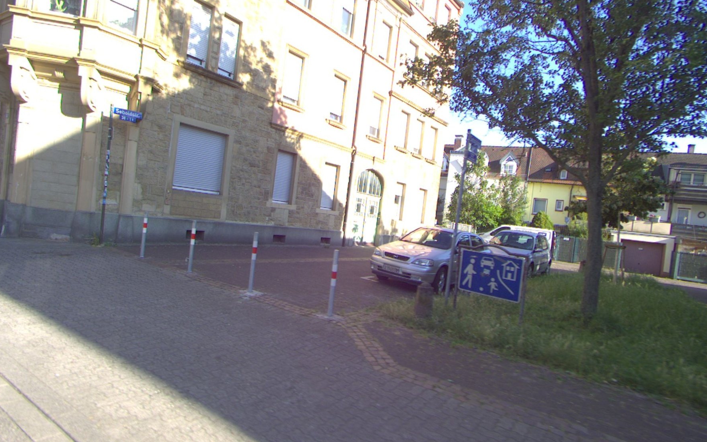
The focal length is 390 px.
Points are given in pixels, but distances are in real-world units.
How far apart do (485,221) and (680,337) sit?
21.4 metres

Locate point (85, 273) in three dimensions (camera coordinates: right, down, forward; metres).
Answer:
(-4.87, 0.91, 7.08)

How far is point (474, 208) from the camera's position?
2663 centimetres

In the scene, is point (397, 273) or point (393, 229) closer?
point (397, 273)

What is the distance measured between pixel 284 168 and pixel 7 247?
26.4 feet

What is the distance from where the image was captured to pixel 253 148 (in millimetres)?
12962

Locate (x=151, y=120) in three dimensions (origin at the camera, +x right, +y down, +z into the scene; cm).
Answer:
(-531, -255, 1036)

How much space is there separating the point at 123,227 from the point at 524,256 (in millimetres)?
12037

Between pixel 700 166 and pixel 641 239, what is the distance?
43.6 feet

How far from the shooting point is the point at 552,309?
29.1 feet

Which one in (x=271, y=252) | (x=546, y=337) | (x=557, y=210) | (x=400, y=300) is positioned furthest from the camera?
(x=557, y=210)

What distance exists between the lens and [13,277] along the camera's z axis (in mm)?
6334

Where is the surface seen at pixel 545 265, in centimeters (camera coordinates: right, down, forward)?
(712, 160, 1471)

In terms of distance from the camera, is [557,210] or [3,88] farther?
[557,210]

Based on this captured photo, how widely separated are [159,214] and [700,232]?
36527 millimetres

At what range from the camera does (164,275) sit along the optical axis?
7.54 meters

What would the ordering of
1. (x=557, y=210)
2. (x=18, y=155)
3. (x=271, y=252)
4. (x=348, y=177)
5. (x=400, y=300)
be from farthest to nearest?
(x=557, y=210) > (x=348, y=177) > (x=271, y=252) > (x=18, y=155) > (x=400, y=300)

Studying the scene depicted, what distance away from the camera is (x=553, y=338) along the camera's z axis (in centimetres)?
630

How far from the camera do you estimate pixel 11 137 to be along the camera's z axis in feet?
31.4

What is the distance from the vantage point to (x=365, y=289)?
28.1 ft

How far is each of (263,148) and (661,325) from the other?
11.4 m

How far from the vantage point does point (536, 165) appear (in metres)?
36.7
